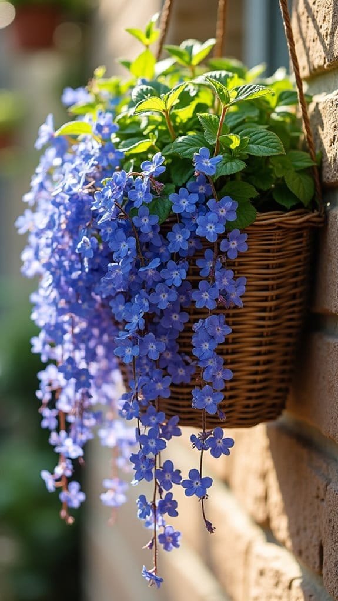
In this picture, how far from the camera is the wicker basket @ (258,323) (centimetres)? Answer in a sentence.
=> The wicker basket @ (258,323) has a depth from the camera of 100.8 centimetres.
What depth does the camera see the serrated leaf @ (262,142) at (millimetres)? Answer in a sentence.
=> From the viewpoint of this photo, the serrated leaf @ (262,142) is 968 millimetres away.
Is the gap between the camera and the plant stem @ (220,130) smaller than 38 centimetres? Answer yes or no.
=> No.
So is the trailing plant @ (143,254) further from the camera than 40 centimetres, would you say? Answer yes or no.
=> Yes.
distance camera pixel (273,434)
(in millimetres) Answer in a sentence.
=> The camera is separated from pixel (273,434) by 1194 millimetres.
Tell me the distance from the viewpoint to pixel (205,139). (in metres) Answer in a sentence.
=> The depth of pixel (205,139) is 0.966 metres.
